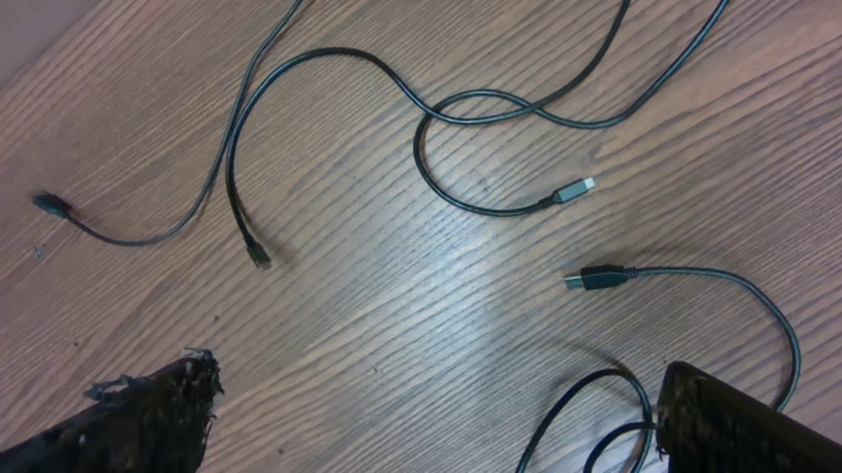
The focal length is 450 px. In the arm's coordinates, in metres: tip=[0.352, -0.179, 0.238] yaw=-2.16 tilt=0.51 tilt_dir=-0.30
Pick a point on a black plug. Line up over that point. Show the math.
Black plug: pixel (599, 278)
Spot straight below the gripper: (494, 286)
Offset right in the picture ≈ 0.073 m
Offset up in the picture ≈ 0.006 m
Picture right, in the arm's axes = (cos(yaw), sin(yaw)) = (cos(-2.16), sin(-2.16)) = (-0.556, -0.831)
Picture up, in the arm's axes = (-sin(yaw), cos(yaw)) = (0.831, -0.556)
Move = offset right · picture right + offset up · picture up = 0.073 · (-0.556, -0.831) + 0.006 · (0.831, -0.556) = (-0.036, -0.064) m
Target = tip + move = (0.352, -0.179) + (-0.036, -0.064) = (0.316, -0.243) m
Distance to move = √((-0.036)² + (-0.064)²) = 0.073 m
Lined up before moving (within 0.02 m)? 0.073 ≥ 0.02, so no
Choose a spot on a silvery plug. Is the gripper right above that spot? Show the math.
Silvery plug: pixel (571, 192)
Spot straight below the gripper: (494, 286)
Offset right in the picture ≈ 0.055 m
Offset up in the picture ≈ 0.068 m
Picture right, in the arm's axes = (cos(yaw), sin(yaw)) = (cos(-2.16), sin(-2.16)) = (-0.556, -0.831)
Picture up, in the arm's axes = (-sin(yaw), cos(yaw)) = (0.831, -0.556)
Move = offset right · picture right + offset up · picture up = 0.055 · (-0.556, -0.831) + 0.068 · (0.831, -0.556) = (0.026, -0.084) m
Target = tip + move = (0.352, -0.179) + (0.026, -0.084) = (0.378, -0.263) m
Distance to move = √(0.026² + (-0.084)²) = 0.088 m
Lined up (within 0.02 m)? 0.088 ≥ 0.02, so no
